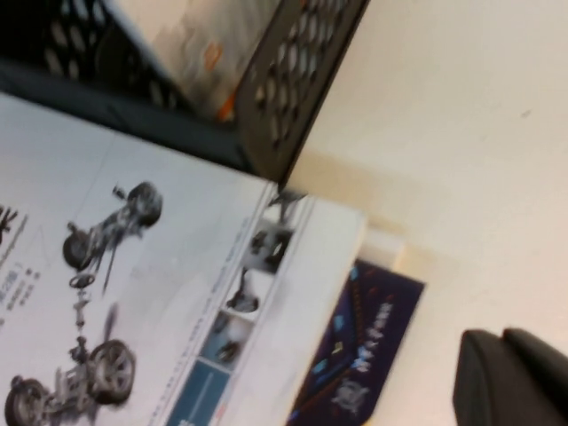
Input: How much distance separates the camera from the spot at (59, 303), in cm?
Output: 30.6 centimetres
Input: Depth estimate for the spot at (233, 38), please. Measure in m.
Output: 0.332 metres
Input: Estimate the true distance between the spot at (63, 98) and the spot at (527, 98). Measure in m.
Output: 0.272 metres
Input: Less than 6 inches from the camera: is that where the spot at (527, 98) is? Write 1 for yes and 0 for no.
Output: 0
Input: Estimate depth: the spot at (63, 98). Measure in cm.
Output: 30.8 centimetres
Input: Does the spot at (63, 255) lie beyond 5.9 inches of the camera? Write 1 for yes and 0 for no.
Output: 1
